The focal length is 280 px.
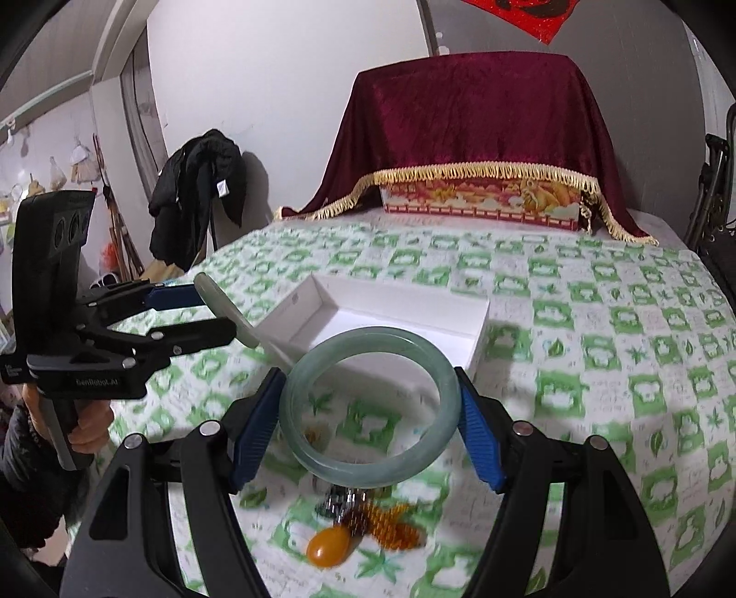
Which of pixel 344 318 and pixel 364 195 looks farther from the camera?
pixel 364 195

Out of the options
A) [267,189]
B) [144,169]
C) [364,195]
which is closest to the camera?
[364,195]

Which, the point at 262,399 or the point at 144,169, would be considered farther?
the point at 144,169

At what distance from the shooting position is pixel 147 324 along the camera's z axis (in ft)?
1.208

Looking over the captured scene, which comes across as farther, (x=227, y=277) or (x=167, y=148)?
(x=167, y=148)

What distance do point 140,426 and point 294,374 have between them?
0.792 ft

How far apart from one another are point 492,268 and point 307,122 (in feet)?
2.629

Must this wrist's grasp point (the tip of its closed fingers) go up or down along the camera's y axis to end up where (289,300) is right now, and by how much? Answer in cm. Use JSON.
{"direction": "up", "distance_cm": 3.7}

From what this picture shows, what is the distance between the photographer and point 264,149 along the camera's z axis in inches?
36.56

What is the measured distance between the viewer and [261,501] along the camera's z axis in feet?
0.487

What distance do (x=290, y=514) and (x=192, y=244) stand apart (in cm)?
112.6

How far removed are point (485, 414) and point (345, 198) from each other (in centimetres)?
57.2

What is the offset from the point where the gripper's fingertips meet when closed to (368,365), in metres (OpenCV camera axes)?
(0.001, 0.019, 0.109)

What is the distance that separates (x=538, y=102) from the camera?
29.3 cm

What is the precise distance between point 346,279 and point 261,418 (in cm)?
20.0

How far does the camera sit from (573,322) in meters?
0.220

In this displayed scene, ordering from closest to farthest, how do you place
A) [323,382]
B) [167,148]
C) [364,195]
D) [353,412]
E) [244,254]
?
[353,412], [323,382], [244,254], [364,195], [167,148]

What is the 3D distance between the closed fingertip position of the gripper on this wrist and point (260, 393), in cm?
5.3

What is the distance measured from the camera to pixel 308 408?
0.701 feet

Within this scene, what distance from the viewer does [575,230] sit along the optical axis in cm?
38.5

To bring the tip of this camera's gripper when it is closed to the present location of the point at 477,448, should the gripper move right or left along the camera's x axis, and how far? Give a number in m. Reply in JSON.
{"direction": "right", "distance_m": 0.035}

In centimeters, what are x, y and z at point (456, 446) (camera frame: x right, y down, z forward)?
(6.1, 9.8, 16.5)

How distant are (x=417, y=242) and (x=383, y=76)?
1.069 ft

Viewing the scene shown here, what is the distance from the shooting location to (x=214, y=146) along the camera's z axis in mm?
812

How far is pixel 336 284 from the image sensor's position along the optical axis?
0.288 m

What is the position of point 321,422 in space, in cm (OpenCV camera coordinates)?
(-3.4, 9.3, 20.0)

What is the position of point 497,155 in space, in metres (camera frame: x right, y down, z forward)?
(0.217, -0.241, 0.388)
